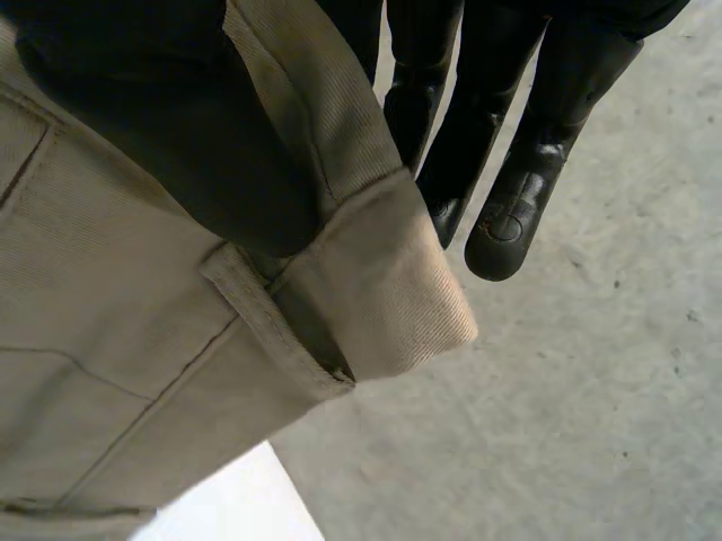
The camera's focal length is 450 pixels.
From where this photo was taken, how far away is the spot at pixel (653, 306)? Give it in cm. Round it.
64 cm
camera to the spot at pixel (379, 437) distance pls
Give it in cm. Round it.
70 cm
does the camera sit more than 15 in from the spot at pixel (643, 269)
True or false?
True
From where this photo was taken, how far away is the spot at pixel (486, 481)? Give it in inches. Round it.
26 in
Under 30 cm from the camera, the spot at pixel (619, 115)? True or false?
False
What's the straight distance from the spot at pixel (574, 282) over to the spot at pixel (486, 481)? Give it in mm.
329 mm
